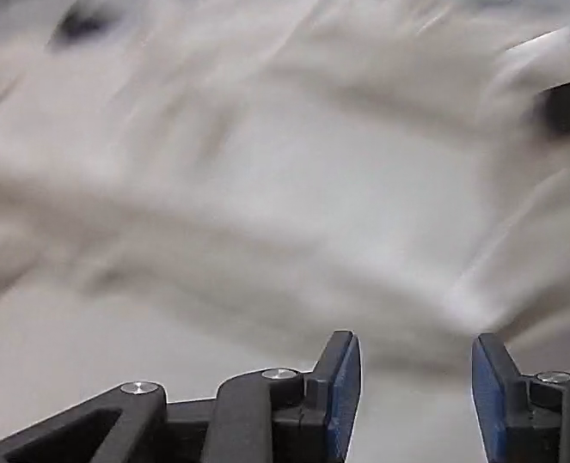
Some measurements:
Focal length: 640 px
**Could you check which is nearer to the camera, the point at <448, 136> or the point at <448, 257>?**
The point at <448, 257> is closer.

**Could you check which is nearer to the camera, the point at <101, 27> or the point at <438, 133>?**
The point at <438, 133> is closer.

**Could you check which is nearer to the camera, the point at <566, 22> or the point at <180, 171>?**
The point at <180, 171> is closer.

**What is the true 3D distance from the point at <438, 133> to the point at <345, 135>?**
My estimate is 6.6 centimetres.

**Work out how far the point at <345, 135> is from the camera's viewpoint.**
43.4 centimetres from the camera.

